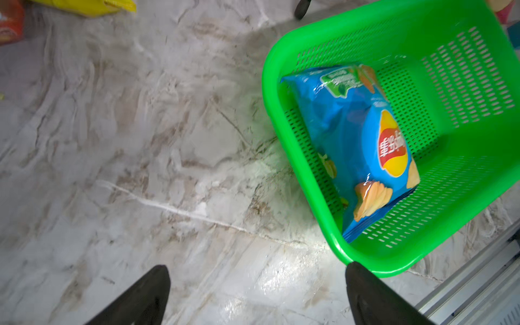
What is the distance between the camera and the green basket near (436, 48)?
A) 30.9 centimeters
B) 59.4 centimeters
A)
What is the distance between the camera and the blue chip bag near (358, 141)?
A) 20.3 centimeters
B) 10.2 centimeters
A)
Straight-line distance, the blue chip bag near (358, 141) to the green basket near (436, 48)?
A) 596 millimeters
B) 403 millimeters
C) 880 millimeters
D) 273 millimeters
D)
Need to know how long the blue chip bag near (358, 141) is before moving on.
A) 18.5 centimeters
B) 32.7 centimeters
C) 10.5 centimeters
A)
